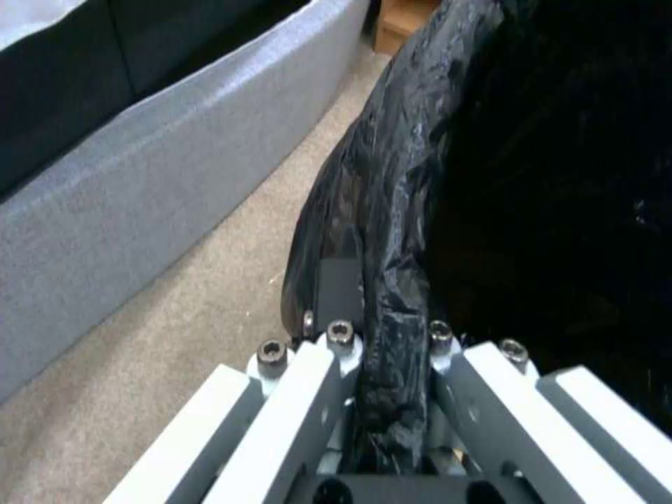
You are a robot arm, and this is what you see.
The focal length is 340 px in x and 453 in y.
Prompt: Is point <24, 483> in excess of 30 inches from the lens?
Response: no

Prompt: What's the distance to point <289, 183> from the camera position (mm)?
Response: 636 millimetres or so.

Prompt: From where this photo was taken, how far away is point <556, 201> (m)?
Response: Point <556, 201> sits about 0.198 metres away.

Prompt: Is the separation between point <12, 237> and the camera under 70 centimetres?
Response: yes

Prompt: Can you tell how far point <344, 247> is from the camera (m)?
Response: 0.120 metres.

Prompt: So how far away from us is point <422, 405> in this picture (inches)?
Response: Close to 3.4 inches.

